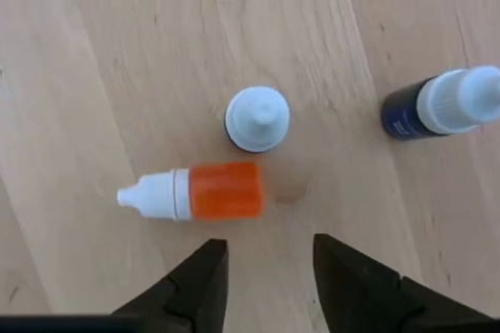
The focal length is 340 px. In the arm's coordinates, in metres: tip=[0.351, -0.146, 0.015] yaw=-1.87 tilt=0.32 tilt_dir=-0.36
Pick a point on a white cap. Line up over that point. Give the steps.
White cap: pixel (257, 117)
Spot straight below the gripper: (266, 238)
Error right in the picture ≈ -0.006 m
Error up in the picture ≈ 0.037 m
Picture right, in the arm's axes = (cos(yaw), sin(yaw)) = (cos(-1.87), sin(-1.87)) = (-0.295, -0.956)
Picture up, in the arm's axes = (-sin(yaw), cos(yaw)) = (0.956, -0.295)
Move = error right × picture right + error up × picture up = -0.006 × (-0.295, -0.956) + 0.037 × (0.956, -0.295) = (0.037, -0.005) m
Target = tip + move = (0.351, -0.146) + (0.037, -0.005) = (0.388, -0.151) m
Distance to move = √(0.037² + (-0.005)²) = 0.037 m
Lined up already (within 0.02 m)? 0.037 ≥ 0.02, so no
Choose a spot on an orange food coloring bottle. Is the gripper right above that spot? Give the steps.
Orange food coloring bottle: pixel (201, 193)
Spot straight below the gripper: (266, 238)
Error right in the picture ≈ -0.022 m
Error up in the picture ≈ 0.017 m
Picture right, in the arm's axes = (cos(yaw), sin(yaw)) = (cos(-1.87), sin(-1.87)) = (-0.295, -0.956)
Picture up, in the arm's axes = (-sin(yaw), cos(yaw)) = (0.956, -0.295)
Move = error right × picture right + error up × picture up = -0.022 × (-0.295, -0.956) + 0.017 × (0.956, -0.295) = (0.023, 0.016) m
Target = tip + move = (0.351, -0.146) + (0.023, 0.016) = (0.374, -0.130) m
Distance to move = √(0.023² + 0.016²) = 0.028 m
Lined up (within 0.02 m)? 0.028 ≥ 0.02, so no
